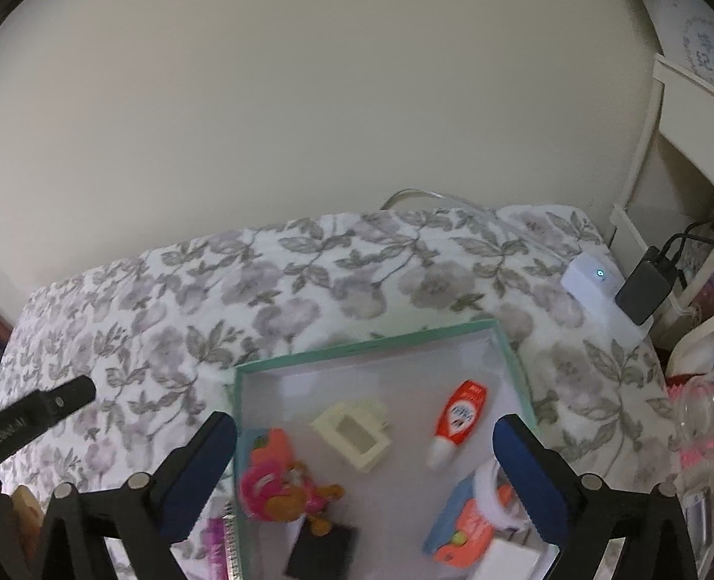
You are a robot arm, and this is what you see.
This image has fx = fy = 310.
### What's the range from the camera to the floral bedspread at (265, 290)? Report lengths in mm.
342 millimetres.

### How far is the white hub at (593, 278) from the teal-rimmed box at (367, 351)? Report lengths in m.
0.245 metres.

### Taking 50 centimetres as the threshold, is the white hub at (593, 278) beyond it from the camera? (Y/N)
N.

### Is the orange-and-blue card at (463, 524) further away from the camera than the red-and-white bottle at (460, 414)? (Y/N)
N.

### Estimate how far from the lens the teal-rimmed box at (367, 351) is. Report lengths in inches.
10.2 inches.

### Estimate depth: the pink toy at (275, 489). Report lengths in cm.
14.5 centimetres.

